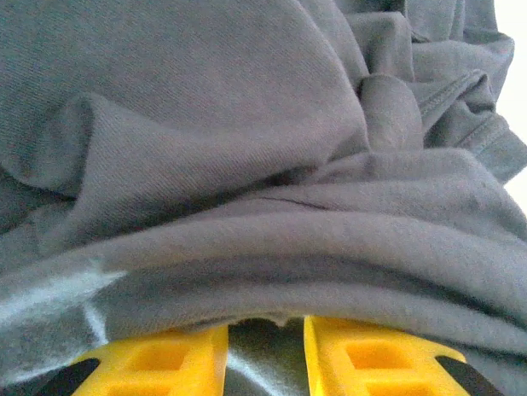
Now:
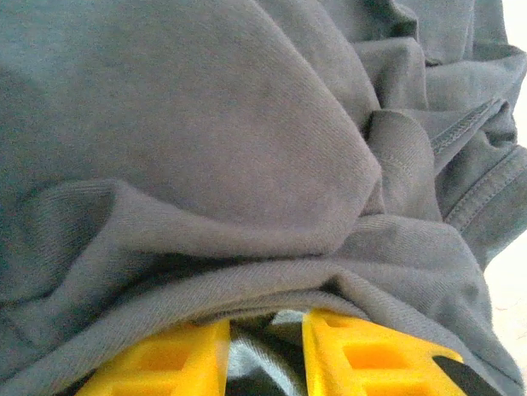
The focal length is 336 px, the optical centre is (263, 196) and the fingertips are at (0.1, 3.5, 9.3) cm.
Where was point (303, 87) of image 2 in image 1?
[292, 22]
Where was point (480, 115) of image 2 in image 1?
[461, 82]
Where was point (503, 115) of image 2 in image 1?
[482, 88]
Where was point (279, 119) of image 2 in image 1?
[270, 50]
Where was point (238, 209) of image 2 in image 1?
[230, 123]
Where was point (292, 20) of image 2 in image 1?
out of view
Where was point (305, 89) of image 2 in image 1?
[295, 24]
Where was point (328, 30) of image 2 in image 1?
out of view
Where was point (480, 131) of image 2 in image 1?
[461, 99]
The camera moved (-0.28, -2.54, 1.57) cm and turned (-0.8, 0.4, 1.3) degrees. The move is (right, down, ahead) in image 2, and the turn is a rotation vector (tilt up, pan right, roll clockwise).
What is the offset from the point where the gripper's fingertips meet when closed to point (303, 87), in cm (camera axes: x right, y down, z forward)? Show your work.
Same point in image 1: (292, 22)
Lens distortion: small
With the camera's turn undone = (292, 22) rotated by (0.8, -0.4, -1.3) degrees = (286, 16)
Shift in y = 16 − 87 = -71 px
Pixels from centre = 16 − 196 = -180 px
Depth = (focal length × move down − pixels from centre × move ahead) ÷ shift = (336 × (-2.54) − (-180) × 1.57) ÷ (-71) = (-853.44 − (-282.6)) ÷ (-71) = -570.84 ÷ (-71) = 8.0 cm
Right of the camera = (x − centre x) × depth ÷ focal length = (303 − 263) × 8.0 ÷ 336 = 1.0 cm
Down from the camera = (y − centre y) × depth ÷ focal length = (87 − 196) × 8.0 ÷ 336 = -2.6 cm
Offset = (right, down, depth) − fingertips = (1.0, -2.6, 8.0) − (0.1, 3.5, 9.3) = (0.9, -6.1, -1.3) cm
Is that point where the fingertips would close? no
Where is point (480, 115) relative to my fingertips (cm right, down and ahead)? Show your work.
Same point in image 1: (461, 82)
Lens distortion: small
With the camera's turn undone = (461, 82) rotated by (0.8, -0.4, -1.3) degrees = (456, 73)
Shift in y = 73 − 115 = -42 px
Pixels from centre = 73 − 196 = -123 px
Depth = (focal length × move down − pixels from centre × move ahead) ÷ shift = (336 × (-2.54) − (-123) × 1.57) ÷ (-42) = (-853.44 − (-193.11)) ÷ (-42) = -660.33 ÷ (-42) = 15.7 cm
Right of the camera ≈ 10.3 cm
Down from the camera ≈ -3.8 cm
Offset = (right, down, depth) − fingertips = (10.3, -3.8, 15.7) − (0.1, 3.5, 9.3) = (10.2, -7.3, 6.4) cm
Is that point where the fingertips would close? no
